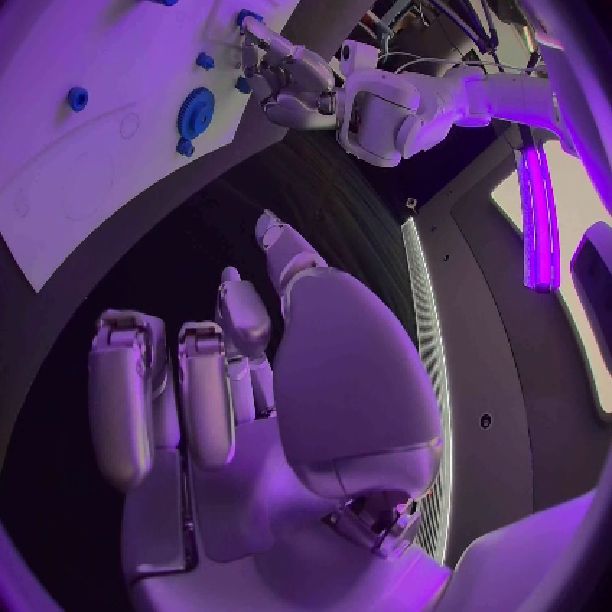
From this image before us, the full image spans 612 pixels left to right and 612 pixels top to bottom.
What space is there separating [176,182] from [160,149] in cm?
10.0

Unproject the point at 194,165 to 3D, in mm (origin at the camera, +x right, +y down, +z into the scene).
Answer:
(-194, -202, 274)

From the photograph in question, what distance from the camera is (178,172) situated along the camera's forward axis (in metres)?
0.24

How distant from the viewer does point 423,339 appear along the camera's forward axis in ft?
5.04

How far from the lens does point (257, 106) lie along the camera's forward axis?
32.2 cm

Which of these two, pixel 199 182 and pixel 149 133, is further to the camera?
pixel 199 182

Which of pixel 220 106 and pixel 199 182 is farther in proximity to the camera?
pixel 199 182

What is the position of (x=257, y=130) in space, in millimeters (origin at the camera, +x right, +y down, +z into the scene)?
(-117, -366, 417)

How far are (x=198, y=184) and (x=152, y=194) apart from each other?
0.454 feet

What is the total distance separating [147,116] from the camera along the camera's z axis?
117 millimetres

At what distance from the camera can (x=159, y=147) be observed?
0.16m

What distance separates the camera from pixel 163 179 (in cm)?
22.0

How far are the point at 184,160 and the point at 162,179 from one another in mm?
41

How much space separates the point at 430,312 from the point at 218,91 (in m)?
1.94

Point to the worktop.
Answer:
(162,65)

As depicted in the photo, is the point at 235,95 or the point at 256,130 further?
the point at 256,130

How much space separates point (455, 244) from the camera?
1.76 m

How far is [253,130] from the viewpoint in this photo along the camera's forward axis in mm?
391
